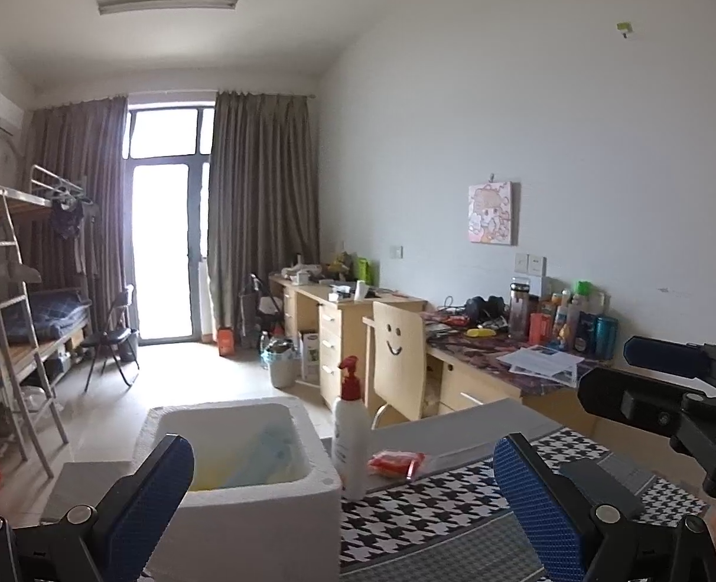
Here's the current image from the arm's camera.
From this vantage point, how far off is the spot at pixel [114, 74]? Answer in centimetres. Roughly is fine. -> 276 centimetres
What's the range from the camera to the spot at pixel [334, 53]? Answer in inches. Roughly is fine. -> 127 inches
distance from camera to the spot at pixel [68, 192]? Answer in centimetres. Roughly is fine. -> 222 centimetres
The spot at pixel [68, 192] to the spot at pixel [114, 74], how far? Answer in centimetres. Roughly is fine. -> 165 centimetres
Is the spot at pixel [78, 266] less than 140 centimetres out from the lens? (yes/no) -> no
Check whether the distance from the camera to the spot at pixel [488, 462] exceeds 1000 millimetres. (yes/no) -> no
